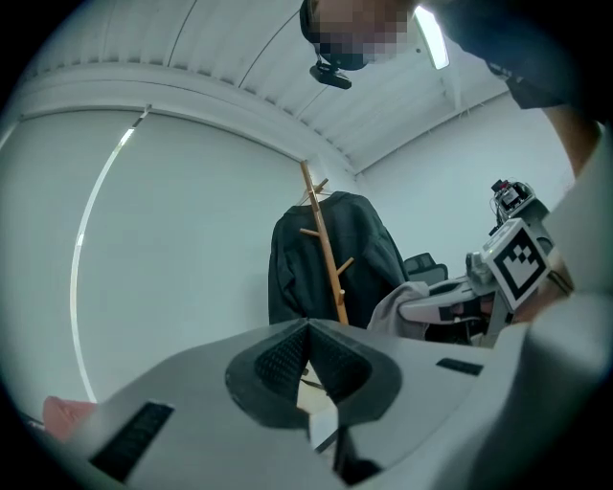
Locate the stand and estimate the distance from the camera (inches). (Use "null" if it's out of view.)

328,255, 23.0 in

